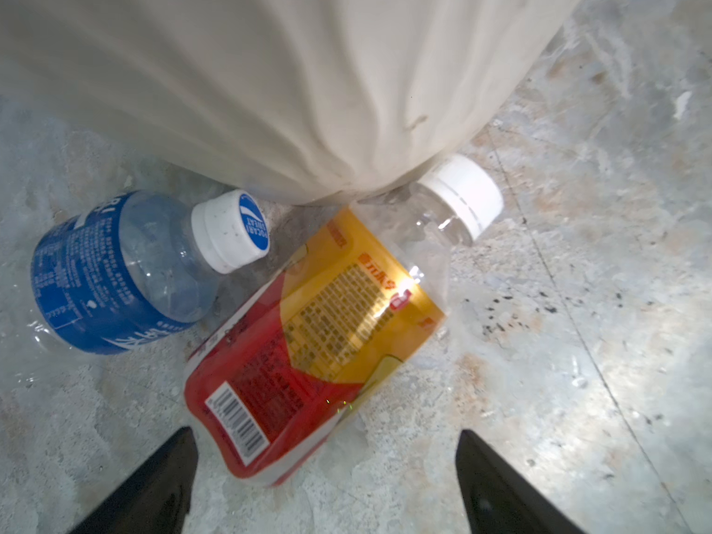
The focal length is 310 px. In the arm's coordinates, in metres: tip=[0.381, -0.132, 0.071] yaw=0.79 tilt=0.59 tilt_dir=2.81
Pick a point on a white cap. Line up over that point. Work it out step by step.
White cap: pixel (230, 230)
Where the gripper would land: (333, 424)
Error right in the image ≈ -0.043 m
Error up in the image ≈ 0.065 m
Image right, in the arm's axes = (cos(yaw), sin(yaw)) = (cos(0.79), sin(0.79)) = (0.704, 0.710)
Image up, in the arm's axes = (-sin(yaw), cos(yaw)) = (-0.710, 0.704)
Move = error right × image right + error up × image up = -0.043 × (0.704, 0.710) + 0.065 × (-0.710, 0.704) = (-0.076, 0.015) m
Goal = tip + move = (0.381, -0.132) + (-0.076, 0.015) = (0.305, -0.117) m
Distance to move = √((-0.076)² + 0.015²) = 0.077 m
Lined up already (within 0.02 m)? 0.077 ≥ 0.02, so no
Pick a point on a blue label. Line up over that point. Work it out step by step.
Blue label: pixel (94, 306)
Where the gripper would land: (333, 424)
Error right in the image ≈ -0.090 m
Error up in the image ≈ 0.037 m
Image right, in the arm's axes = (cos(yaw), sin(yaw)) = (cos(0.79), sin(0.79)) = (0.704, 0.710)
Image up, in the arm's axes = (-sin(yaw), cos(yaw)) = (-0.710, 0.704)
Move = error right × image right + error up × image up = -0.090 × (0.704, 0.710) + 0.037 × (-0.710, 0.704) = (-0.090, -0.038) m
Goal = tip + move = (0.381, -0.132) + (-0.090, -0.038) = (0.291, -0.170) m
Distance to move = √((-0.090)² + (-0.038)²) = 0.098 m
Lined up already (within 0.02 m)? 0.098 ≥ 0.02, so no
